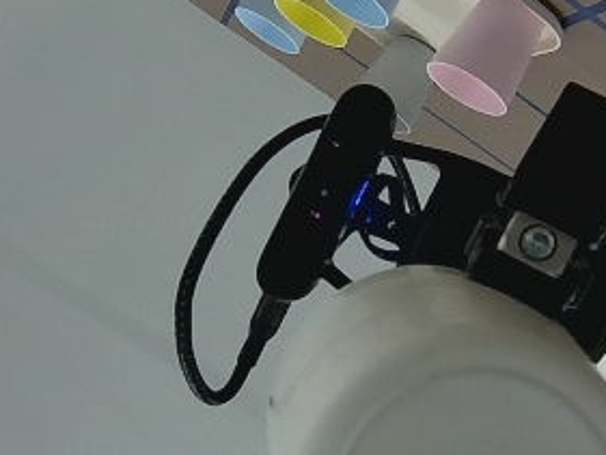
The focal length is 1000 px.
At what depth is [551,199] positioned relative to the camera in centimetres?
24.8

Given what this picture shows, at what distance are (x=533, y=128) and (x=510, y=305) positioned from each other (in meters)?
0.939

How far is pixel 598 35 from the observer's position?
2.620 feet

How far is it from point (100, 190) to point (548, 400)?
97.02 inches

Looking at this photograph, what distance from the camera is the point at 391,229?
0.357 metres

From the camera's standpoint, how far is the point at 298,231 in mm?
359

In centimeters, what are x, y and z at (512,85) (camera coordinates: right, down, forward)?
(16.9, -11.5, 80.5)

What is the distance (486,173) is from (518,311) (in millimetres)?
170

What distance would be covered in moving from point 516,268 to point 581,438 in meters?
0.078

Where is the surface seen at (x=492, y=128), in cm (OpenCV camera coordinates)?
(22.1, -11.5, 115.8)

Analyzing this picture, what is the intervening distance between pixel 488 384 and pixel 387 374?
0.61 inches

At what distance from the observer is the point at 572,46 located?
0.840 m

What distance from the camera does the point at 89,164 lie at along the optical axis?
2.548 meters

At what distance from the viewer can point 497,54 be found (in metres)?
0.796

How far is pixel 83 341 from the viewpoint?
2.540 m

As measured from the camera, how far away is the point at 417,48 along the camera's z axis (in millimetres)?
1036

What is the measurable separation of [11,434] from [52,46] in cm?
97.0

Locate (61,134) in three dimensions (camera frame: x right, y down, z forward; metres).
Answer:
(-0.604, -0.233, 2.538)
